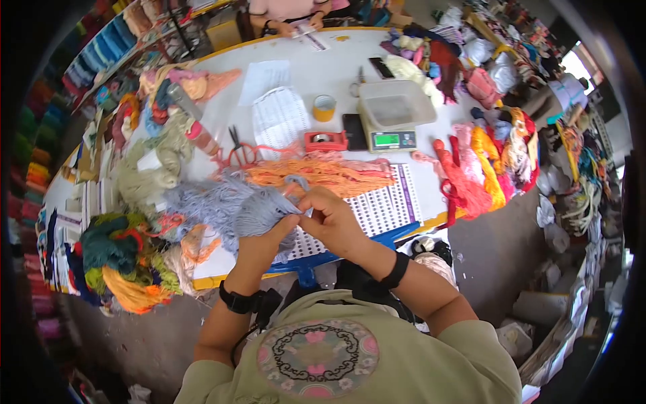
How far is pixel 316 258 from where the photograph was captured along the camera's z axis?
64.8cm

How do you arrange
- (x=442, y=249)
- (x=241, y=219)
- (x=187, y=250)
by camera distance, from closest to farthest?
(x=241, y=219), (x=187, y=250), (x=442, y=249)

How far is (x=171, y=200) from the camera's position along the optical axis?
59.0 centimetres

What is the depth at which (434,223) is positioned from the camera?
27.22 inches

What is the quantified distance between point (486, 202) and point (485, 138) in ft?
0.943

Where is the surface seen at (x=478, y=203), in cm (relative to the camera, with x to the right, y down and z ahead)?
(64.6, 0.4, 68.8)

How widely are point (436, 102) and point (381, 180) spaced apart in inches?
21.08

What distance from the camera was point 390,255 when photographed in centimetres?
30.2

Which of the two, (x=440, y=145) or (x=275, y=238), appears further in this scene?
(x=440, y=145)

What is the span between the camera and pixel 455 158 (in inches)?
30.39

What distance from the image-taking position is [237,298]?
284mm

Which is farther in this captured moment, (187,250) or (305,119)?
(305,119)

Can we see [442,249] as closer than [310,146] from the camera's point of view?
No

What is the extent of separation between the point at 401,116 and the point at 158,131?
1029mm

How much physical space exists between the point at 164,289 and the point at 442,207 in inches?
43.66

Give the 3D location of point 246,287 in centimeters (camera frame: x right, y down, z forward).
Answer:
(-12.0, 13.2, 28.6)

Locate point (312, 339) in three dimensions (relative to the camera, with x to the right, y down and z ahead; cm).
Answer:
(-1.4, 17.4, 22.1)

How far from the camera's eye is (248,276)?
28.3 centimetres

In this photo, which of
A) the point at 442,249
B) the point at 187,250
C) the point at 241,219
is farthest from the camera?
the point at 442,249

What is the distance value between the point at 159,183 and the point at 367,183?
757 millimetres

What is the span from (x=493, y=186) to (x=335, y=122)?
74.9 centimetres

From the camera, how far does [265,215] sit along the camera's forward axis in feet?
0.938

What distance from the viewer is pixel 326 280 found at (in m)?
1.208
